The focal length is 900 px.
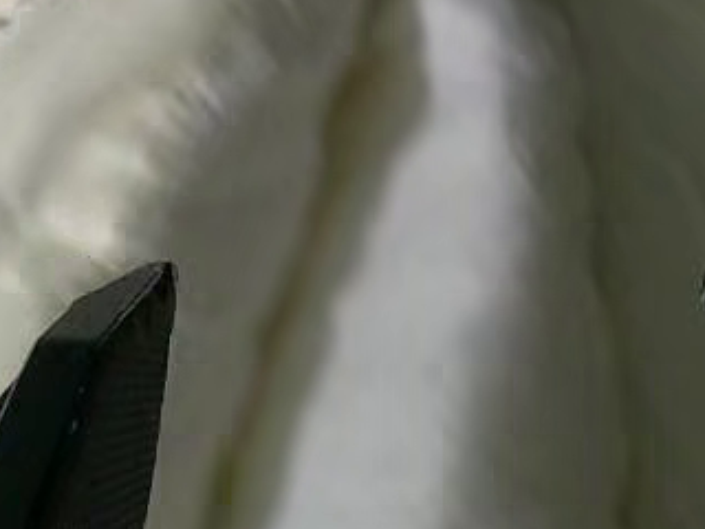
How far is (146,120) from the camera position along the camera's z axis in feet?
0.548

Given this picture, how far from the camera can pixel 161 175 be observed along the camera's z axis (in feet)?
0.528

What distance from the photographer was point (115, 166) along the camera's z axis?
0.163 meters

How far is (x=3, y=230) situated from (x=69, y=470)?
0.099 m

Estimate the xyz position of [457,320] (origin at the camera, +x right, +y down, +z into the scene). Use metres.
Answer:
(0.018, 0.010, 0.158)

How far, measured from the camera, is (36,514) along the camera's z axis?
73mm

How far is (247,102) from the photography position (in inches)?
6.99

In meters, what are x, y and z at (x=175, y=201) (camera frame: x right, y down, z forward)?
(-0.032, -0.011, 0.161)

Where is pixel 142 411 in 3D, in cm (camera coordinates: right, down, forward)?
(-2.4, 1.6, 10.3)

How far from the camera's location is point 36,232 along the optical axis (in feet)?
0.531

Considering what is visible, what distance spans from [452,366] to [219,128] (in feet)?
0.207

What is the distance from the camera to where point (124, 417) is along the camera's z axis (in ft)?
0.310

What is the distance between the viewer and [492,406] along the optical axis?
0.145 m

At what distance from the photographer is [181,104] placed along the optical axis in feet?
0.555
